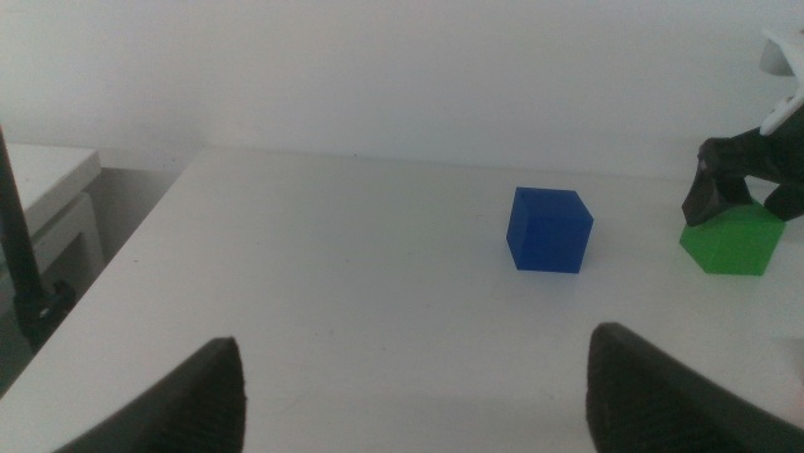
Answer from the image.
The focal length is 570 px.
Q1. Is the blue cube @ (550,218) within a radius of 20 cm around the gripper fingertips? Return JSON.
A1. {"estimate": false}

Q2. Sideways distance, fingertips to the green cube @ (730,244) (centimetres)? Return JSON. Positive means right.
A2. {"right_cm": 26.1}

Q3. how far till the fingertips are even with the green cube @ (730,244)
Give it in centimetres. Return JSON.
A3. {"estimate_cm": 31.9}

